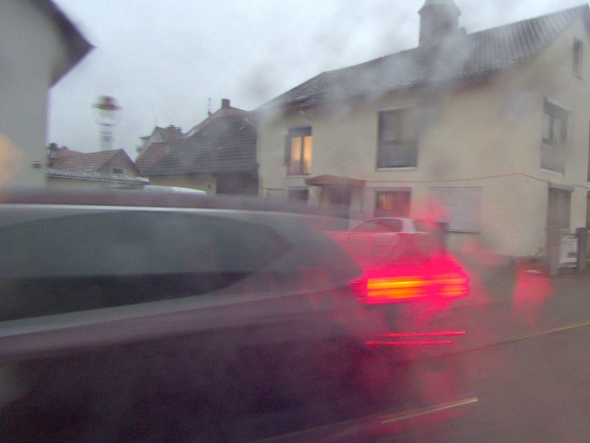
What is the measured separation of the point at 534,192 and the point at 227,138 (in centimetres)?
1886

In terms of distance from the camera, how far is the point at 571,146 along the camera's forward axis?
16.9m

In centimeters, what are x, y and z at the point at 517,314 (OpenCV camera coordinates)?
(346, 140, 746)

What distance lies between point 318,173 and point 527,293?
39.9 feet

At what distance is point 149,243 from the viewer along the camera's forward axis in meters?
2.65

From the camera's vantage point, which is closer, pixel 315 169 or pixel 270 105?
pixel 315 169

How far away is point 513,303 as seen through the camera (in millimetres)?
8221

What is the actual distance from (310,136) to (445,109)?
249 inches

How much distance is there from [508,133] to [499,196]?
1.88 meters

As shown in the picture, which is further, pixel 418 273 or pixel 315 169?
pixel 315 169

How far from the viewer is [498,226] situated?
49.7ft

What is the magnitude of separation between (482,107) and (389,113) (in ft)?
12.8

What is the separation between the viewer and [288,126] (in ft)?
79.2

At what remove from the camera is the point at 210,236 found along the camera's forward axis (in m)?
2.29

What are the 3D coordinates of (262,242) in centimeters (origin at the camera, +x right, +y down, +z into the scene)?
(-15, 10, 242)

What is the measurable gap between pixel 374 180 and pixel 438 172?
277 cm

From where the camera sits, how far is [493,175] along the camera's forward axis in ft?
50.3

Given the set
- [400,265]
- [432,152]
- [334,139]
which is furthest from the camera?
[334,139]

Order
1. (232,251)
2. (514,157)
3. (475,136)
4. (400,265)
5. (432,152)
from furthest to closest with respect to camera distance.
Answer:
(432,152), (475,136), (514,157), (400,265), (232,251)

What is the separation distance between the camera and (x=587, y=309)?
794cm

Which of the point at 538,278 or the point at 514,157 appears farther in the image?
the point at 514,157

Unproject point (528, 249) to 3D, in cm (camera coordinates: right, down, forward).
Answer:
(742, 87, 1524)

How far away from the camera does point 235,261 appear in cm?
234
